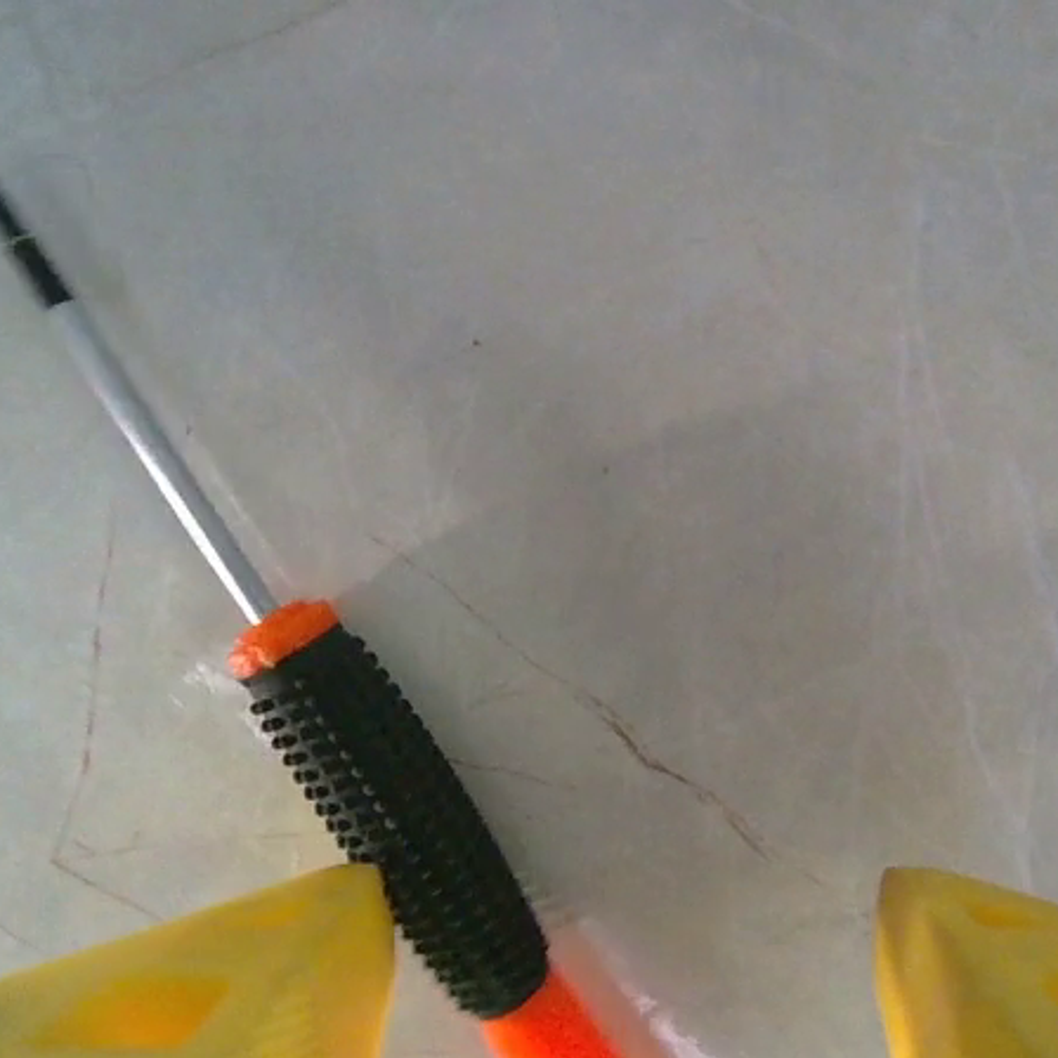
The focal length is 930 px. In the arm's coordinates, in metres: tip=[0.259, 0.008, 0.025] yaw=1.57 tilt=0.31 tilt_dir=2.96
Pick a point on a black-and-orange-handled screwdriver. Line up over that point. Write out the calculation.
Black-and-orange-handled screwdriver: at (393, 815)
Spot straight below the gripper: (628, 872)
Gap right in the image ≈ -0.024 m
Gap up in the image ≈ 0.010 m
Image right, in the arm's axes = (cos(yaw), sin(yaw)) = (cos(1.57), sin(1.57)) = (0.001, 1.000)
Image up, in the arm's axes = (-sin(yaw), cos(yaw)) = (-1.000, 0.001)
Move = gap right · image right + gap up · image up = -0.024 · (0.001, 1.000) + 0.010 · (-1.000, 0.001) = (-0.010, -0.024) m
Target = tip + move = (0.259, 0.008) + (-0.010, -0.024) = (0.249, -0.016) m
Length of the move = √((-0.010)² + (-0.024)²) = 0.026 m
Lined up already (within 0.02 m)? 0.026 ≥ 0.02, so no
